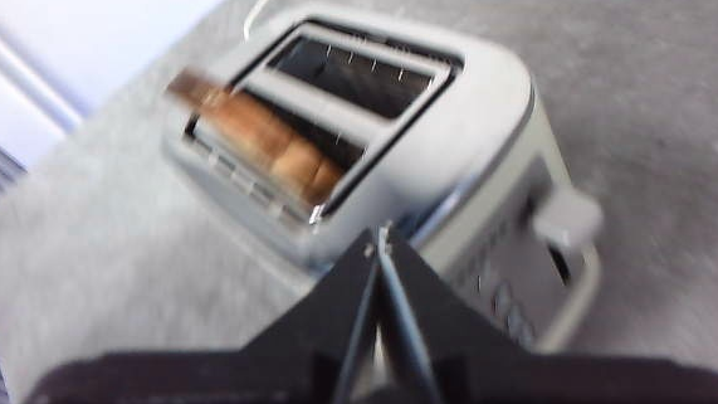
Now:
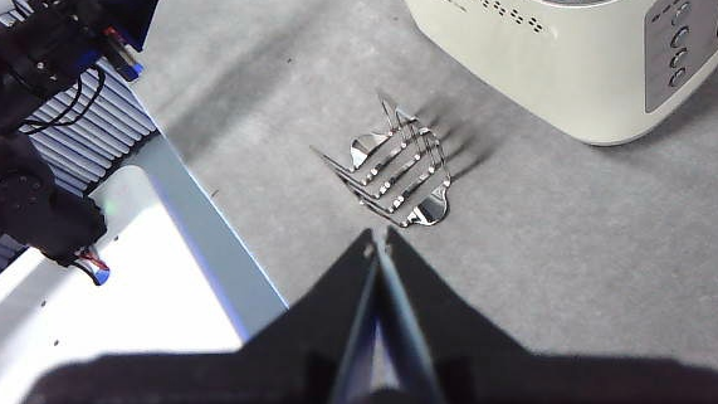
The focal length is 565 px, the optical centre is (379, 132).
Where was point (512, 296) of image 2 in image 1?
out of view
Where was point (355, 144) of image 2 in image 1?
out of view
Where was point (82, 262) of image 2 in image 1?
out of view
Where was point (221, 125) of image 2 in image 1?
hidden
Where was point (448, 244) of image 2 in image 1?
out of view
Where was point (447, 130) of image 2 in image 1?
hidden
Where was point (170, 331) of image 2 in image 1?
out of view
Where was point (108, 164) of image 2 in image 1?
hidden
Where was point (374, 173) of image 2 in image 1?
out of view
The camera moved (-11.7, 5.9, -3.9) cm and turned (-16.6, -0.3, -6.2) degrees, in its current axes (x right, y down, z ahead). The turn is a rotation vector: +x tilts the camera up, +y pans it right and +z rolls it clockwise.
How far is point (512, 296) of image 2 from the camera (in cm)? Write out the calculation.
Same point in image 1: out of view, so can't triangulate
Depth ≈ 39.7 cm
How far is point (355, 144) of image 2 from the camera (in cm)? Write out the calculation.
Same point in image 1: out of view, so can't triangulate
Depth ≈ 51.3 cm
